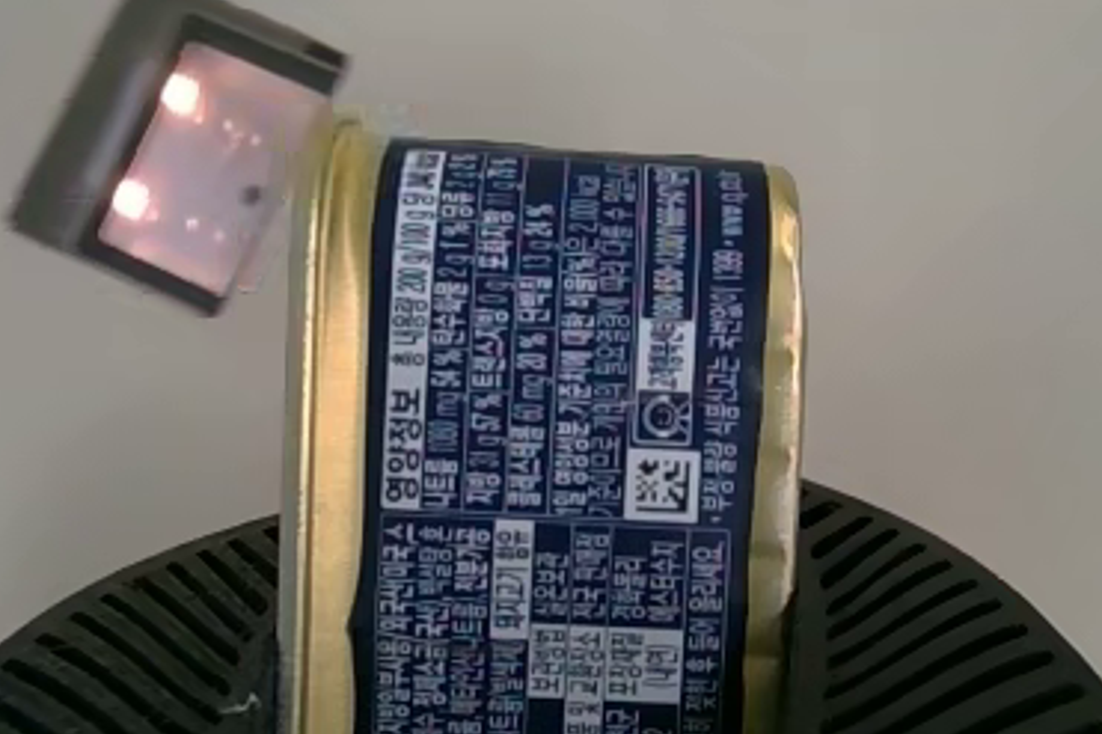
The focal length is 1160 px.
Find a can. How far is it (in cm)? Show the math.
Pixel: (548, 340)
Edge pixels: (284, 572), (792, 589)
Apparent span = sqrt((792 - 284)^2 + (589 - 572)^2) = 508 px
Actual span ≈ 4.6 cm
Depth = focal length * actual span / apparent span = 1160 * 4.6 / 508 = 10.5 cm
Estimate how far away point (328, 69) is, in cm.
24.4
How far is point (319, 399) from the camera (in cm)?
10.4
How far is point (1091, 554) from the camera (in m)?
0.23
